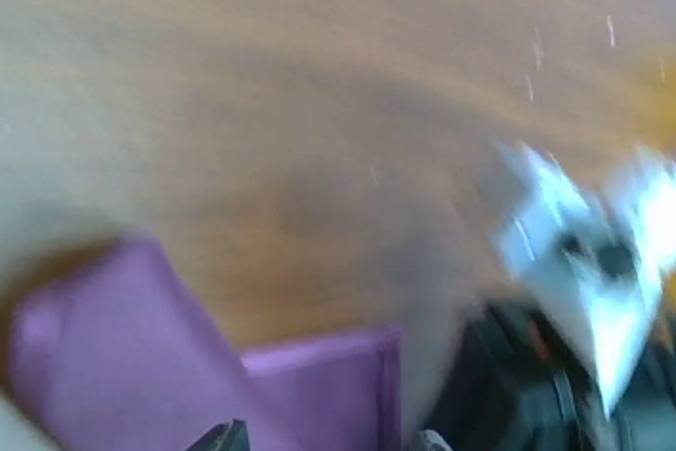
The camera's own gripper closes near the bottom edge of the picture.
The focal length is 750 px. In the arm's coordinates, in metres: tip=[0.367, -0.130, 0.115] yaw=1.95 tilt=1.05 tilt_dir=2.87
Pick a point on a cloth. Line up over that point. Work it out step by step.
Cloth: at (123, 369)
Spot straight below the gripper: (87, 383)
Gap right in the picture: about 0.011 m
Gap up in the picture: about 0.003 m
Picture right, in the arm's axes = (cos(yaw), sin(yaw)) = (cos(1.95), sin(1.95)) = (-0.370, 0.929)
Picture up, in the arm's axes = (-sin(yaw), cos(yaw)) = (-0.929, -0.370)
Move = gap right * picture right + gap up * picture up = 0.011 * (-0.370, 0.929) + 0.003 * (-0.929, -0.370) = (-0.007, 0.009) m
Goal = tip + move = (0.367, -0.130) + (-0.007, 0.009) = (0.360, -0.121) m
Distance to move = sqrt((-0.007)^2 + 0.009^2) = 0.011 m
Lined up before the move (within 0.02 m)? 0.011 < 0.02, so yes
